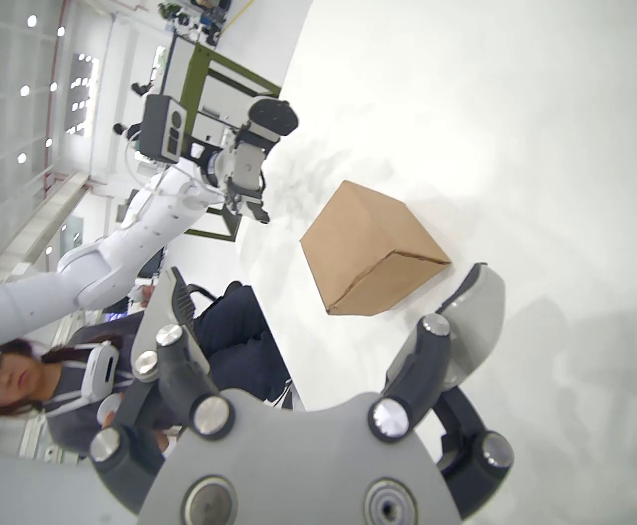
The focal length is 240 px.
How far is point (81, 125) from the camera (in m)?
4.993
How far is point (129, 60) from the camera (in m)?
4.752
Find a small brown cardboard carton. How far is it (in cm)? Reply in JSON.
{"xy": [368, 250], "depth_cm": 17.2}
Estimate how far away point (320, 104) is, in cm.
38.8
